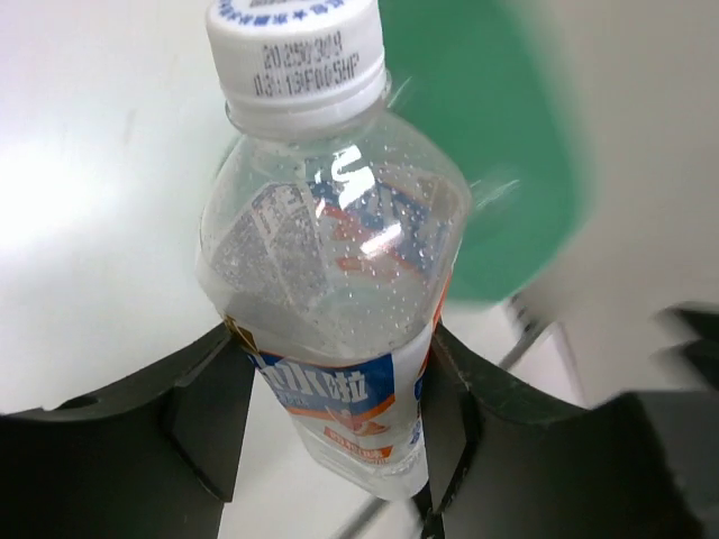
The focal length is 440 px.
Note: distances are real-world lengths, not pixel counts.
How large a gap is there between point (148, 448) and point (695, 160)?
0.643 metres

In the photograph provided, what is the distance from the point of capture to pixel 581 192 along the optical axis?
1.174 feet

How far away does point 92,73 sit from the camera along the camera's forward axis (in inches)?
14.93

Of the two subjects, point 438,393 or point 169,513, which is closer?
point 169,513

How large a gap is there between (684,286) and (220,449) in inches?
26.71

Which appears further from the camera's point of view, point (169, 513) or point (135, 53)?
point (135, 53)

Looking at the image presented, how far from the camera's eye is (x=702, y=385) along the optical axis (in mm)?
229

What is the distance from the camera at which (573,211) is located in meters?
0.353

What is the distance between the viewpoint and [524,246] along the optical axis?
350 mm

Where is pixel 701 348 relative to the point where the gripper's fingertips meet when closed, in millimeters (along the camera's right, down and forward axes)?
(190, 23, 80)

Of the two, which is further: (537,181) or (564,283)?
(564,283)

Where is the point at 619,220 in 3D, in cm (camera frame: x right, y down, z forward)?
(37.3, -7.4, 60.7)

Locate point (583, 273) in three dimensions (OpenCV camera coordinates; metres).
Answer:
(0.363, -0.001, 0.684)

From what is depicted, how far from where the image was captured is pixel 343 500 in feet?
1.635

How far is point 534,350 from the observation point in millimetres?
717

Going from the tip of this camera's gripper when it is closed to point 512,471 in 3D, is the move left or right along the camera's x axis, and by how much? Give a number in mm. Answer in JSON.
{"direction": "right", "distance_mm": 26}

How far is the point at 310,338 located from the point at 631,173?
2.028 ft

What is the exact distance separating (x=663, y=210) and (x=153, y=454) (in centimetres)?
66.4

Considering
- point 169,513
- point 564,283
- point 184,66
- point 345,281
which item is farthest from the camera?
point 564,283

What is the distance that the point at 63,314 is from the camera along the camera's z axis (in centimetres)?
35.8

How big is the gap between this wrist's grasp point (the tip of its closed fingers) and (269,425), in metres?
0.343

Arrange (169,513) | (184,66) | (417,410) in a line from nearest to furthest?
(169,513), (417,410), (184,66)

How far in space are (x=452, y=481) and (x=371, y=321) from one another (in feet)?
0.123

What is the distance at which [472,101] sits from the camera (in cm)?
40.9

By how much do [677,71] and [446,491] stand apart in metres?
0.587

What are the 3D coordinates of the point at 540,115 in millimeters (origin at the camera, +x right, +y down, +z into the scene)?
(160, -134, 369)

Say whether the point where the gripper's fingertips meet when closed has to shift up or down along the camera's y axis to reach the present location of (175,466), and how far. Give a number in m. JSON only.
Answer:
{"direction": "down", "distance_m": 0.020}
